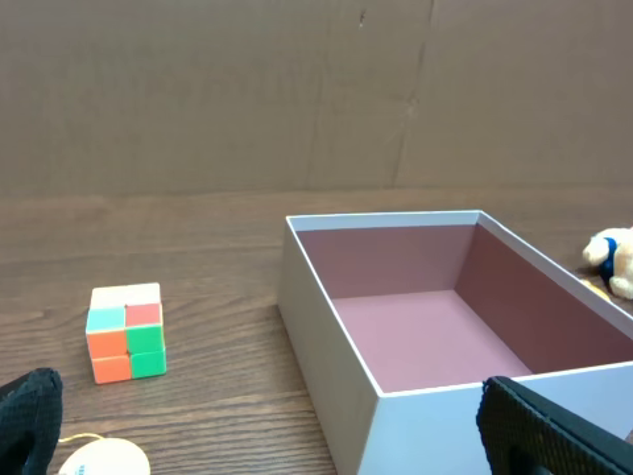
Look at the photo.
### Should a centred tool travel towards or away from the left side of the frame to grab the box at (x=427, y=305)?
Away from

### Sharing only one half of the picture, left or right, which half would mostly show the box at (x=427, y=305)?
Right

